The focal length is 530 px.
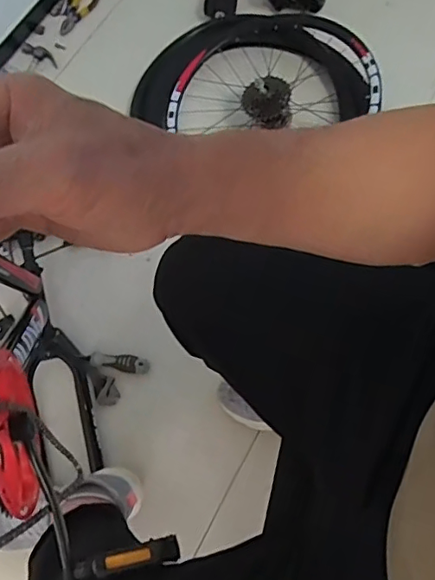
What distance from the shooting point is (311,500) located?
0.499 meters

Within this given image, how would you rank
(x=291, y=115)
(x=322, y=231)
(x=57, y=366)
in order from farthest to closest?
(x=291, y=115) > (x=57, y=366) > (x=322, y=231)

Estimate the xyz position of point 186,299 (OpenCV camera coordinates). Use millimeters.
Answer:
(-31, 9, 528)

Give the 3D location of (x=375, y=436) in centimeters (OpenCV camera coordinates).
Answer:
(14.2, 13.2, 47.9)

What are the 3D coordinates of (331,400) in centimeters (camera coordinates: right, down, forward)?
(10.5, 10.2, 49.0)

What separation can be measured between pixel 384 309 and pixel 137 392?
68.8 cm

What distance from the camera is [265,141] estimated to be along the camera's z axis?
0.266 metres

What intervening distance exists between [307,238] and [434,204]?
7.7 cm

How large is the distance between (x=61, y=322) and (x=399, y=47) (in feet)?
4.220

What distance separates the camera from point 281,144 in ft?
0.884

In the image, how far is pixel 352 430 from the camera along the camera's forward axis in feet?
1.601

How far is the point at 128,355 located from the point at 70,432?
17.4 centimetres

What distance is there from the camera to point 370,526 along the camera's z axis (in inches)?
18.78

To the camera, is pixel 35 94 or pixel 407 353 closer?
pixel 35 94

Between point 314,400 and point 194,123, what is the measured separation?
0.840m

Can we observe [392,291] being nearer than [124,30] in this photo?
Yes

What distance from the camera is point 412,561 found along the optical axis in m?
0.362

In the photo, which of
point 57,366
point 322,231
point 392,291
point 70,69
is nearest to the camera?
point 322,231

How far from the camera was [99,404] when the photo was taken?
1.001m

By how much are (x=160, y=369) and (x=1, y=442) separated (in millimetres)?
553

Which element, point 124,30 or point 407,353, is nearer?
point 407,353

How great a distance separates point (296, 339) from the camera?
1.573 ft

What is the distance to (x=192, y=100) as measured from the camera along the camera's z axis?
1176 mm
